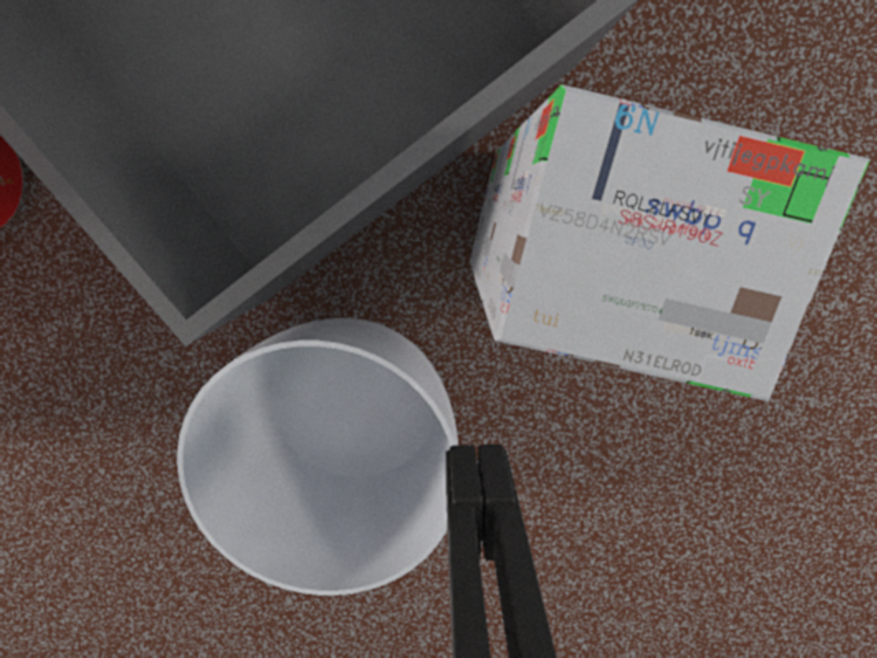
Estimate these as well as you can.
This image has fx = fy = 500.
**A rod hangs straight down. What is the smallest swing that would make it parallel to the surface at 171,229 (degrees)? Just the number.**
0

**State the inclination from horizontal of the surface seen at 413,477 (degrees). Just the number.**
77

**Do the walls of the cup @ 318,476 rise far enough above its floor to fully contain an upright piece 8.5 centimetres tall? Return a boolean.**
False

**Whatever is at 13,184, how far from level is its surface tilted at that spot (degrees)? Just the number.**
90

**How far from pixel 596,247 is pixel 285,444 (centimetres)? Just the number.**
17.7

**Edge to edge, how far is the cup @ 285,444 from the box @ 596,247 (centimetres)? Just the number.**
3.3

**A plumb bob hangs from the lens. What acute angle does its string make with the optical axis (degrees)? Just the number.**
15

